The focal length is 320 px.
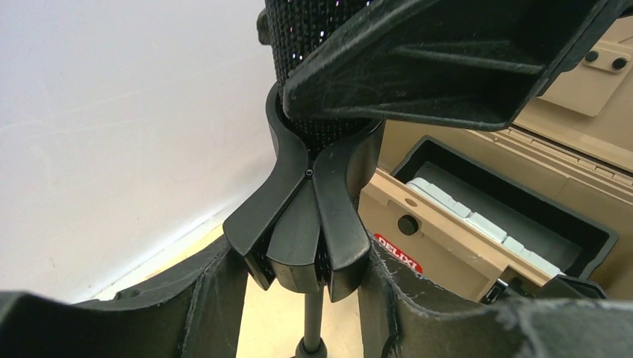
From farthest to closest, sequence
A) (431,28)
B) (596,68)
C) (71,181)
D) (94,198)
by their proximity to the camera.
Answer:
1. (596,68)
2. (94,198)
3. (71,181)
4. (431,28)

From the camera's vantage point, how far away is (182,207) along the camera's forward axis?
0.477 metres

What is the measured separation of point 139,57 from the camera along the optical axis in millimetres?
328

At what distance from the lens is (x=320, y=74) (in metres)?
0.095

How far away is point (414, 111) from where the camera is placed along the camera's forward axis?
0.109 metres

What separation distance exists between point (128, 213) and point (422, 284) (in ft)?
1.387

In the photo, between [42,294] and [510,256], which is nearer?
[510,256]

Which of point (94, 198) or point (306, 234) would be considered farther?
point (94, 198)

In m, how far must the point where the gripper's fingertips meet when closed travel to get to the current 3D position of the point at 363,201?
0.261

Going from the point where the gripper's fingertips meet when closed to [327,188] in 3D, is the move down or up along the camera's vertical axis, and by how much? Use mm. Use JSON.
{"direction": "up", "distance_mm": 22}

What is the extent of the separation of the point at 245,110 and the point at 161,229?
0.214m

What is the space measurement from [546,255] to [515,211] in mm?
71

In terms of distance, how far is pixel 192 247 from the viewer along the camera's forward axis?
0.474 meters

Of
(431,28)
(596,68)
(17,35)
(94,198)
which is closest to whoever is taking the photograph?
(431,28)

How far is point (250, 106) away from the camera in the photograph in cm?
49.3

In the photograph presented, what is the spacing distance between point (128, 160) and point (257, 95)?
0.679ft

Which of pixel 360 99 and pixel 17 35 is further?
pixel 17 35

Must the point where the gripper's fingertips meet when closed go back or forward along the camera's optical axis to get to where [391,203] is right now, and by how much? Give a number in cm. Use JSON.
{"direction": "forward", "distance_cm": 20.5}

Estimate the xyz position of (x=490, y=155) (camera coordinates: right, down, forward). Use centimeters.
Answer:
(25.0, -3.9, 47.3)

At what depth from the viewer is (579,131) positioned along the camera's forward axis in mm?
428

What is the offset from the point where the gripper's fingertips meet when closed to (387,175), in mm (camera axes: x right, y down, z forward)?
(81, -31, 211)

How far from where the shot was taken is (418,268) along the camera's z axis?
0.393 m

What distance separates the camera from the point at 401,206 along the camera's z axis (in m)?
0.333

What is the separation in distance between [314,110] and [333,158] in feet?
0.071

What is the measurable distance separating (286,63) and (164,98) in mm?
318

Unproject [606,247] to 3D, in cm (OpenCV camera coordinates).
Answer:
(34.0, 7.9, 37.8)

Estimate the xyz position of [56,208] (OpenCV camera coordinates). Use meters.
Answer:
(-0.277, 0.028, 0.331)
